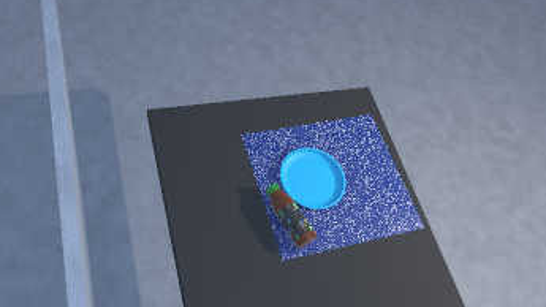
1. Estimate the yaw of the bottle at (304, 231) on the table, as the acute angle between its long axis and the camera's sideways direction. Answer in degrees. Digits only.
56
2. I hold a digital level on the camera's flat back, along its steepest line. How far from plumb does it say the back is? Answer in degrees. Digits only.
57
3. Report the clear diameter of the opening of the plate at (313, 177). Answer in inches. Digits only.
5.7
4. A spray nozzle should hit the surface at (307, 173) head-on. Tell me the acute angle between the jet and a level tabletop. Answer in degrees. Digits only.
90
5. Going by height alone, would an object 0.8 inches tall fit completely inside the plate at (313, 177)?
no
